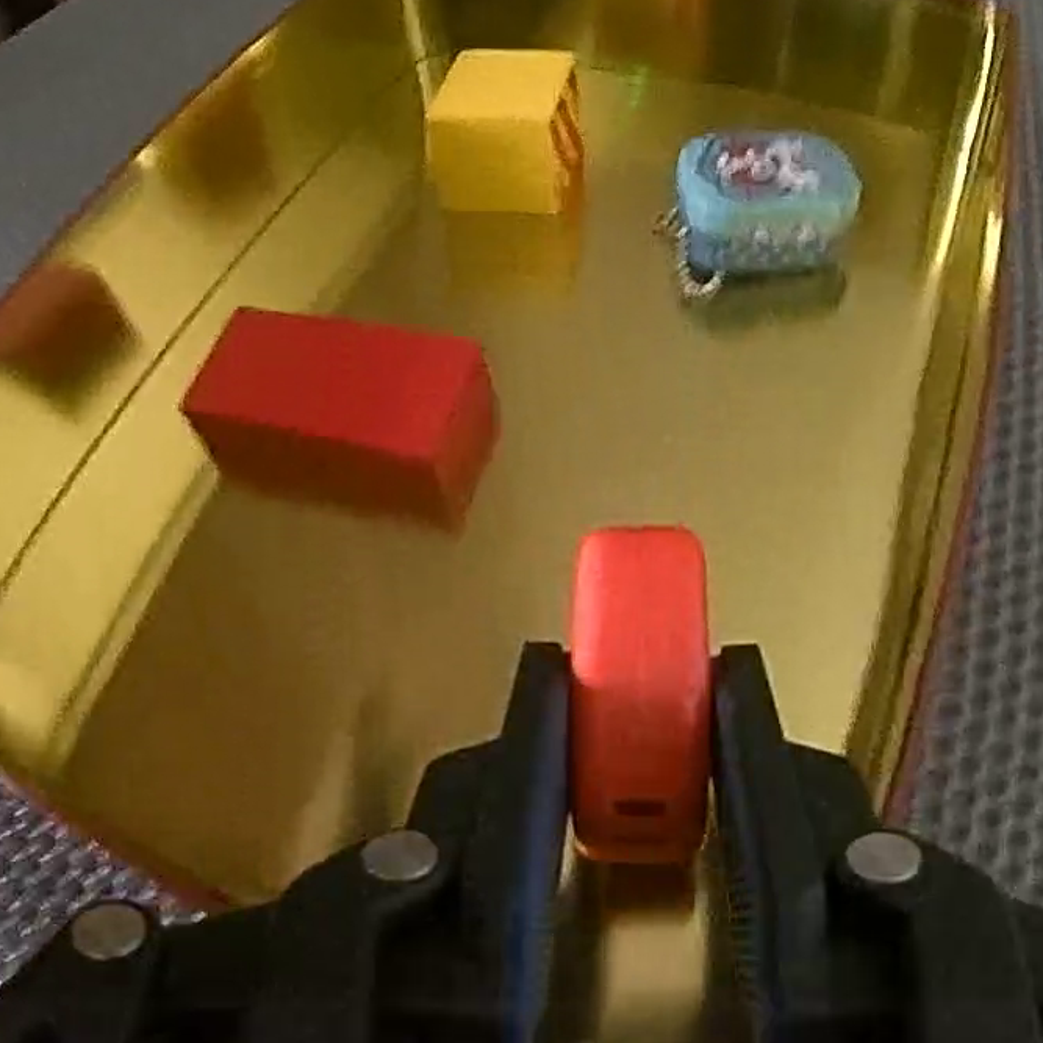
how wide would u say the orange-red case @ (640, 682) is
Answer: 1.6 cm.
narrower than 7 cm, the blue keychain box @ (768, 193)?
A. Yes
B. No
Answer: A.
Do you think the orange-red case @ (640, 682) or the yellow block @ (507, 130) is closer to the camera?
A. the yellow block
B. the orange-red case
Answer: B.
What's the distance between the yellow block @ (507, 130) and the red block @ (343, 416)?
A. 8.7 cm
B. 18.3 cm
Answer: A.
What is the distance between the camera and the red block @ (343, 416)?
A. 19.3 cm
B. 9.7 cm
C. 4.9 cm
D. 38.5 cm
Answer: A.
